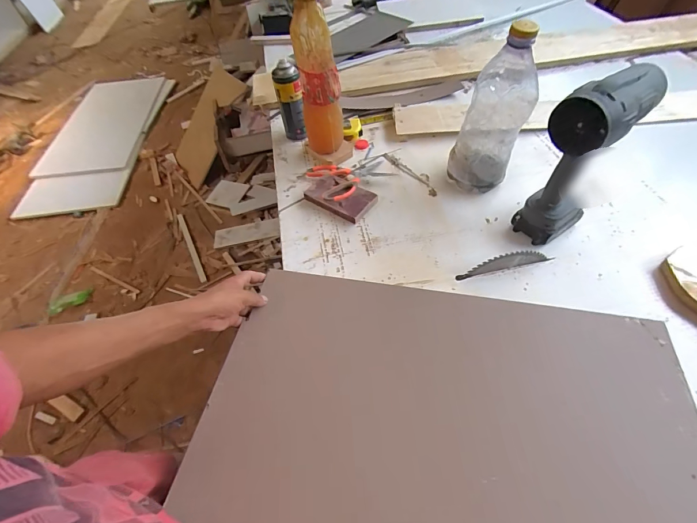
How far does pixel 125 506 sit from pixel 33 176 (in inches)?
105.09

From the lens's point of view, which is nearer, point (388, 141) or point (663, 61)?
point (388, 141)

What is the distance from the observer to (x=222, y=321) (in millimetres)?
495

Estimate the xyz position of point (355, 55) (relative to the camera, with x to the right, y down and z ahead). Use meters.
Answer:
(0.020, -0.629, 1.069)

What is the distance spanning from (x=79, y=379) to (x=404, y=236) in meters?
0.518

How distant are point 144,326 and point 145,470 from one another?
19.2 cm

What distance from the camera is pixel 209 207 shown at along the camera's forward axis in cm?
189.2

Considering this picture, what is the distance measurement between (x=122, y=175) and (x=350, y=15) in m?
1.630

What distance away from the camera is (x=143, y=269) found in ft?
5.457

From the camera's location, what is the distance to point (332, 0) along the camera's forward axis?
1402mm

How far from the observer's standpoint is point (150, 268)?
65.43 inches

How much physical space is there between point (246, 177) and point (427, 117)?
1.437 meters

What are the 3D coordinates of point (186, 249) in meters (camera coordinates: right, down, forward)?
(-0.790, -0.061, 1.710)

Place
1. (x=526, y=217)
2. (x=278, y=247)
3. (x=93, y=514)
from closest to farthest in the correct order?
(x=93, y=514) < (x=526, y=217) < (x=278, y=247)

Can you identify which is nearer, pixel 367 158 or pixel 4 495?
pixel 4 495

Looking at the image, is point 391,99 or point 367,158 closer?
point 367,158

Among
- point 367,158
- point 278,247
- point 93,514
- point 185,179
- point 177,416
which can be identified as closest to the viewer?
point 93,514

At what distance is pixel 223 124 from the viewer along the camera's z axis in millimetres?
1595

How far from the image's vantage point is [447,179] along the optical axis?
741 millimetres

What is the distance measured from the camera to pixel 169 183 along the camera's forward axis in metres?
2.030

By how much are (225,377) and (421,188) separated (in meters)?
0.526

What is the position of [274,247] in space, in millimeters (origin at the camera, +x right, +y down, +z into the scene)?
(-356, -68, 1685)

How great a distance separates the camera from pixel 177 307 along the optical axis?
0.452 metres
